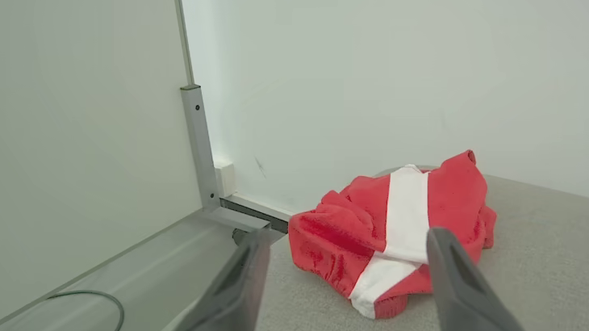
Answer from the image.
**How far off is the surface at (405, 213) from whoever took this picture in centimeters? Roughly is fine.**
34 cm.

**Calculate the distance from the surface at (555, 111) to the surface at (416, 73). (in centimeters) Roughly is fine.**
24 cm.

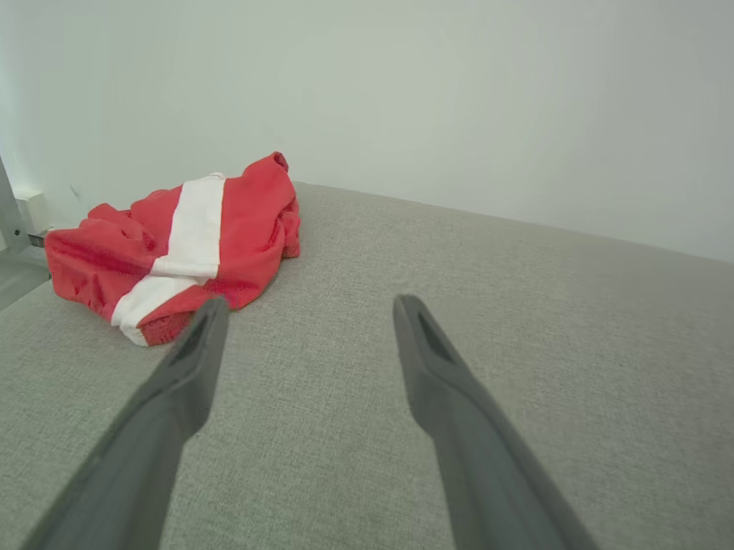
**How far off is the garment at pixel (185, 236) from whoever took this picture in centimeters? Roughly is fine.**
30 cm.

**Calculate the distance from the surface at (566, 256) to the garment at pixel (185, 236). (in centimeters) Roughly is fine.**
34 cm.

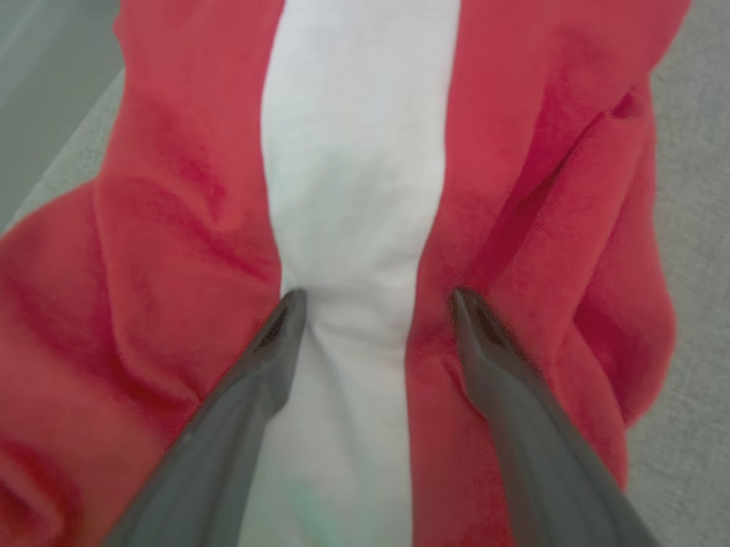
**How far off is the surface at (249, 421) from whoever took this picture in centimeters? Roughly is fine.**
7 cm.

**Calculate the distance from the surface at (680, 464) to the surface at (249, 421). (in centimeters) Roughly is fine.**
12 cm.

